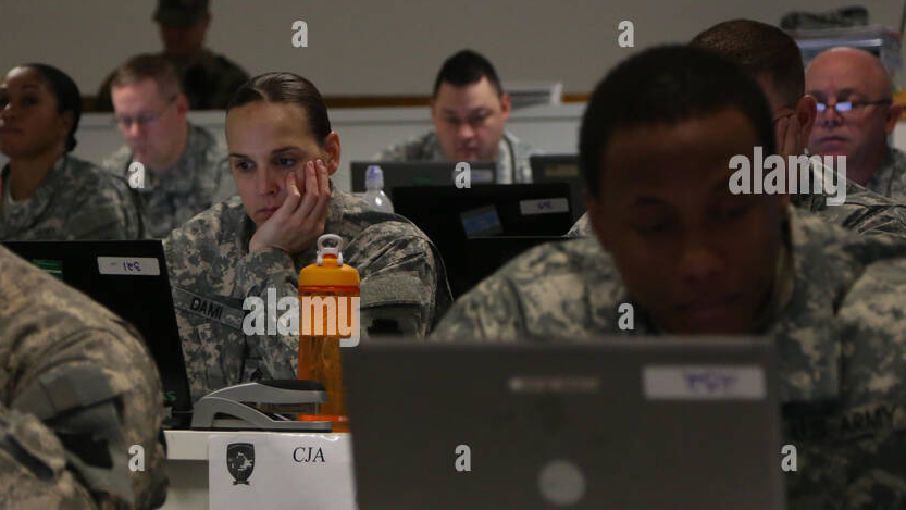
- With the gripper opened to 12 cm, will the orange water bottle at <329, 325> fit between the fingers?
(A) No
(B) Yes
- (B)
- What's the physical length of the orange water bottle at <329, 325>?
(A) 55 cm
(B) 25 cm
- (B)
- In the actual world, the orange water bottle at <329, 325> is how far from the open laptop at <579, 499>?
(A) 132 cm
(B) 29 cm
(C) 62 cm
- (A)
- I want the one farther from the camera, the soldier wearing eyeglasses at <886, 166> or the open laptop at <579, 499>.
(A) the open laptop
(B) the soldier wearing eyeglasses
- (B)
